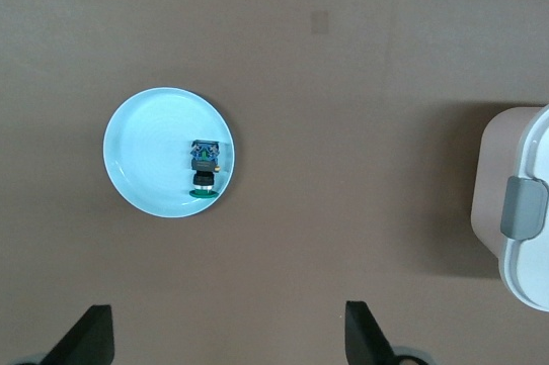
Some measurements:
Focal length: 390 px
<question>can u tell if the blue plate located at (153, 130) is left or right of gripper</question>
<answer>left</answer>
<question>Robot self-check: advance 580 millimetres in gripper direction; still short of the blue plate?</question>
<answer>no</answer>
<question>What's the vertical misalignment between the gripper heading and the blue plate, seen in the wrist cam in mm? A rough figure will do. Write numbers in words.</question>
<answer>seventy millimetres up</answer>
